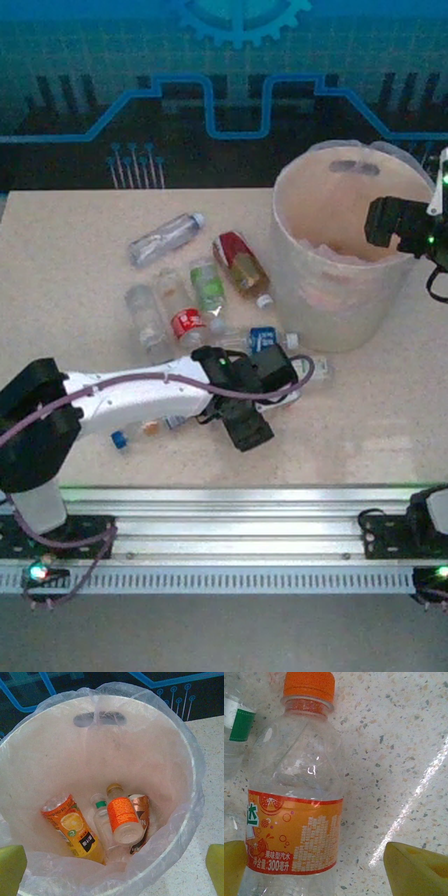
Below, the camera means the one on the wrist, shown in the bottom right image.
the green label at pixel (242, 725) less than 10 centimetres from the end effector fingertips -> yes
